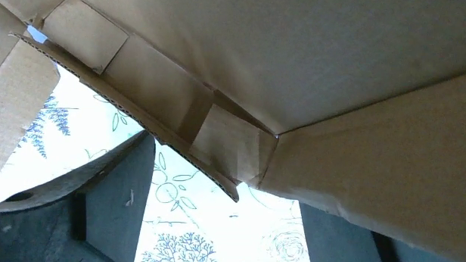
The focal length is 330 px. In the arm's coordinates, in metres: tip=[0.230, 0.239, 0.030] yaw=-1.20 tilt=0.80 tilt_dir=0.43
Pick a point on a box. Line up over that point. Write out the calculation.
Box: at (340, 73)
Going straight down, the gripper lands at: (222, 137)
Offset right in the picture ≈ 0.035 m
Offset up in the picture ≈ 0.029 m
Picture right, in the arm's axes = (cos(yaw), sin(yaw)) = (cos(-1.20), sin(-1.20)) = (0.362, -0.932)
Picture up, in the arm's axes = (-sin(yaw), cos(yaw)) = (0.932, 0.362)
Move = offset right · picture right + offset up · picture up = 0.035 · (0.362, -0.932) + 0.029 · (0.932, 0.362) = (0.040, -0.022) m
Target = tip + move = (0.230, 0.239) + (0.040, -0.022) = (0.270, 0.217) m
Length of the move = √(0.040² + (-0.022)²) = 0.046 m
Lined up before moving (within 0.02 m)? 0.046 ≥ 0.02, so no
